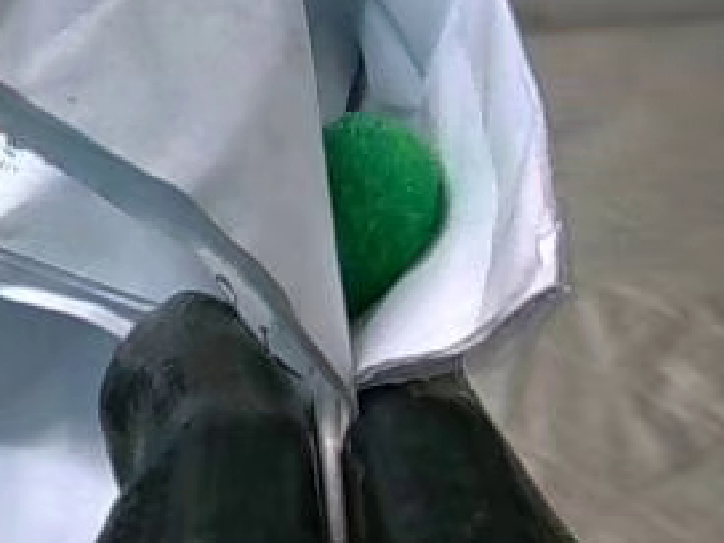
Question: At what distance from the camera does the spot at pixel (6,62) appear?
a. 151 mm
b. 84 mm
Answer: b.

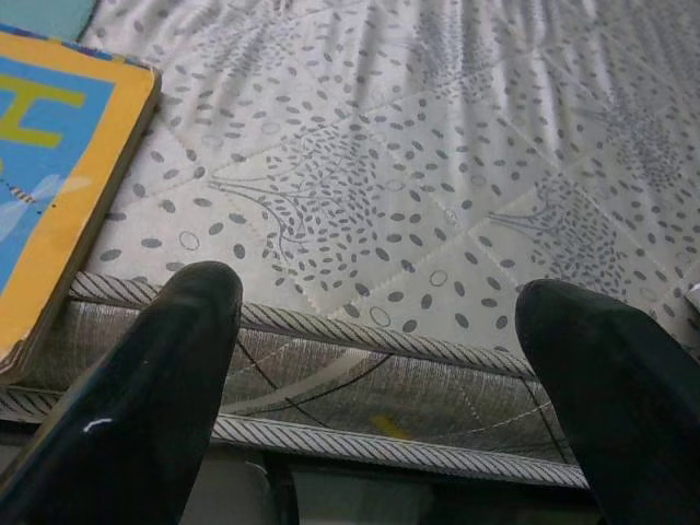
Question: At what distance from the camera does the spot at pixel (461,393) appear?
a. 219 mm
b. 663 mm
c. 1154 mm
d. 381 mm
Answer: a.

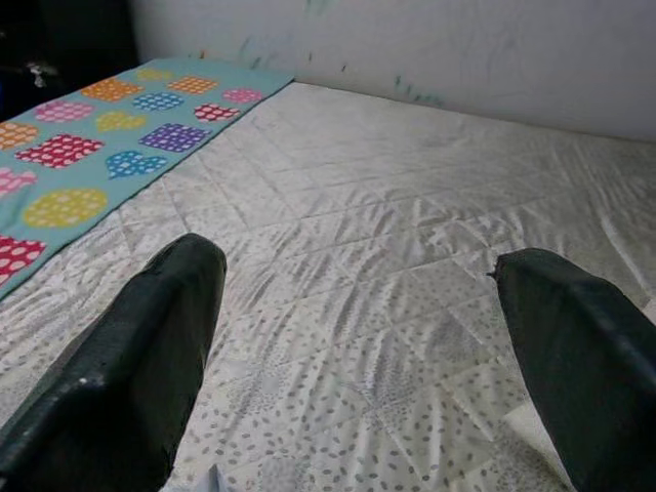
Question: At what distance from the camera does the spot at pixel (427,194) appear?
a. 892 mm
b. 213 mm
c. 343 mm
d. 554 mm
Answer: a.

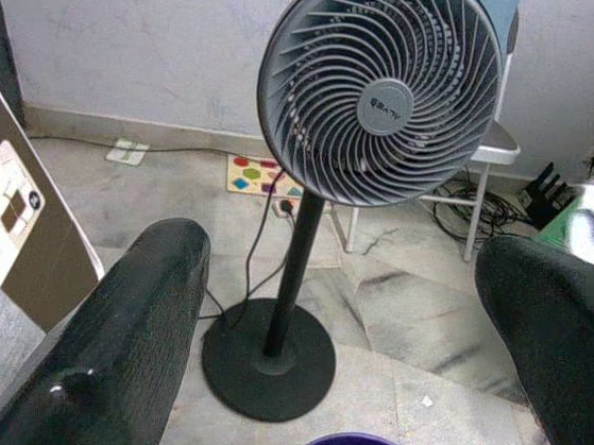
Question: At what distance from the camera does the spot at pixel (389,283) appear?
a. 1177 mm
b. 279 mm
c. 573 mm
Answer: a.

